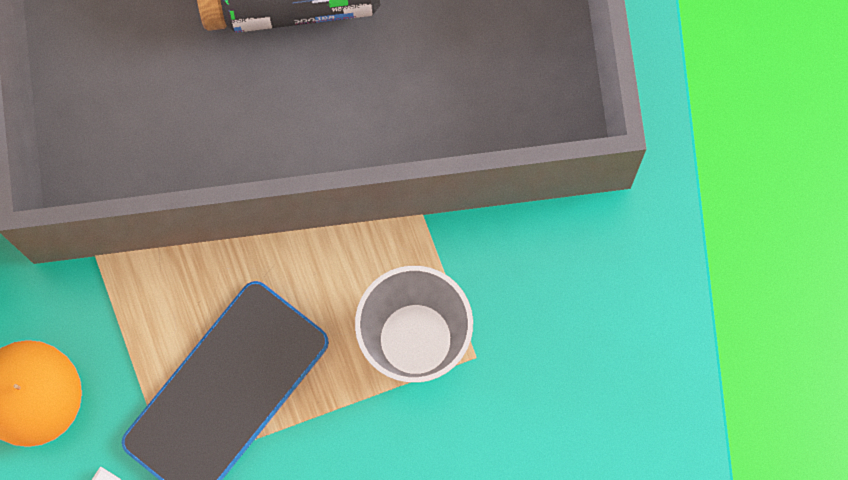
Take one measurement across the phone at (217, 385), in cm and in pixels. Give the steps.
True span ≈ 6.8 cm
Edge pixels: (185, 359), (265, 424)
Span in the image = √((265 − 185)² + (424 − 359)²) = 103 px
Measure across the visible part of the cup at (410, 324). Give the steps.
True span ≈ 7.3 cm
Edge pixels: (355, 324), (472, 324)
Span in the image = 472 − 355 = 117 px
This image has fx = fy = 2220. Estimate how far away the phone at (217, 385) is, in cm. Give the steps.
Depth = focal length × true span ÷ span in the image = 2220 × 6.8 ÷ 103 = 146.6 cm
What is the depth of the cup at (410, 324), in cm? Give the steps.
Depth = focal length × true span ÷ span in the image = 2220 × 7.3 ÷ 117 = 138.5 cm
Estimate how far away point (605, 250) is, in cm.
147.0
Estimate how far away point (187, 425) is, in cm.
144.2
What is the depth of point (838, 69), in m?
2.41
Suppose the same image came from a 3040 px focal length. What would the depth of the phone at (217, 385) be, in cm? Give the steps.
Depth = focal length × true span ÷ span in the image = 3040 × 6.8 ÷ 103 = 200.7 cm
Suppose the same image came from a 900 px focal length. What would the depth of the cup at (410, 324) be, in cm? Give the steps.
Depth = focal length × true span ÷ span in the image = 900 × 7.3 ÷ 117 = 56.2 cm
